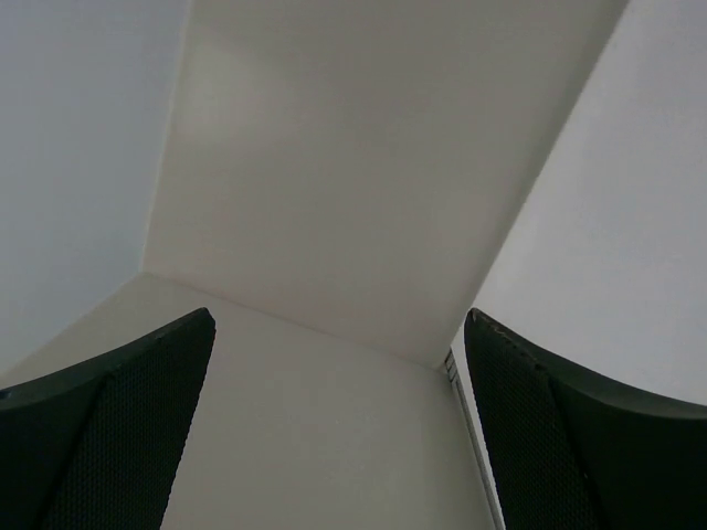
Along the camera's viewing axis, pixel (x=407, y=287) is 28.9 inches out.
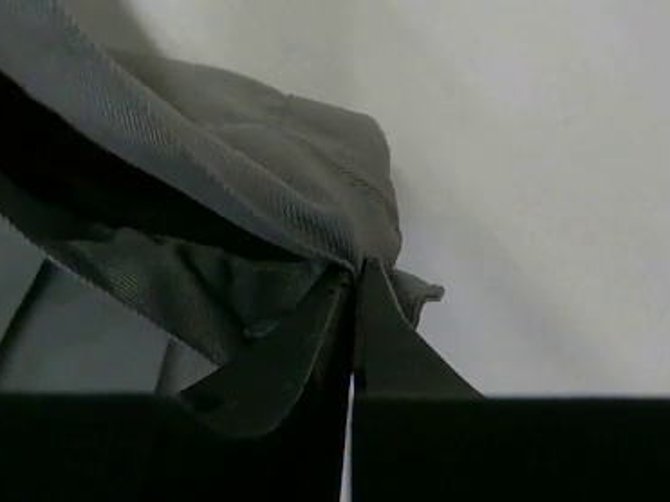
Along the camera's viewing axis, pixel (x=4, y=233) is 8.7 inches out.
